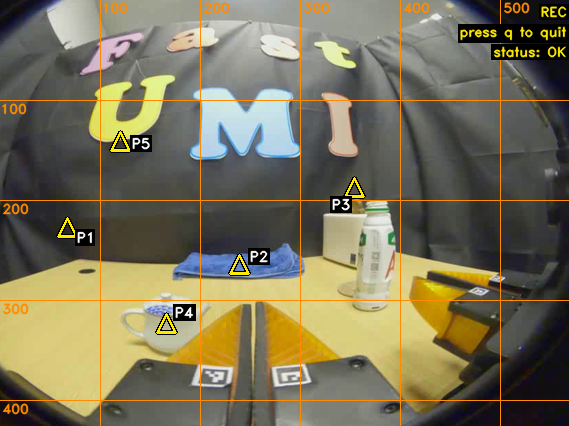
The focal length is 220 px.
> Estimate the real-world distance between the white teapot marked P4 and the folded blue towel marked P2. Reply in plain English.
It's about 41 cm.
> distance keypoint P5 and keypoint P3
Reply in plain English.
Looks like 91 cm.
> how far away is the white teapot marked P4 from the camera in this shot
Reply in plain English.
Around 20 cm.
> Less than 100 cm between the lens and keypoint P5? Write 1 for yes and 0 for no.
1
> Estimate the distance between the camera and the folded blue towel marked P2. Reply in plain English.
Roughly 60 cm.
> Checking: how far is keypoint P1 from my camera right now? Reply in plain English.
It's roughly 53 cm from the lens.
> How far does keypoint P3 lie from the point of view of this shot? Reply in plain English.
82 cm from the camera.
